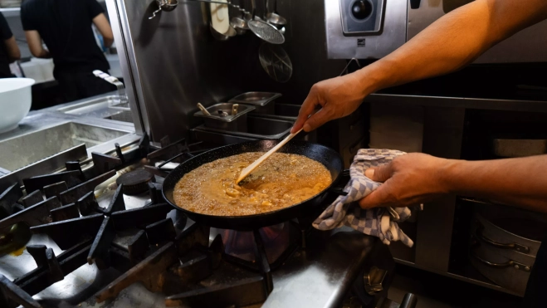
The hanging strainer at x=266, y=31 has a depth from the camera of 136 cm.
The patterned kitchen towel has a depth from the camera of 69 cm.
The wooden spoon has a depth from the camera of 88 cm.
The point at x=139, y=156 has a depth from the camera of 111 cm.
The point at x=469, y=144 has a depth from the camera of 118 cm.
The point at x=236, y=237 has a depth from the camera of 77 cm.
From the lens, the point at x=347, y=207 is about 71 cm away.
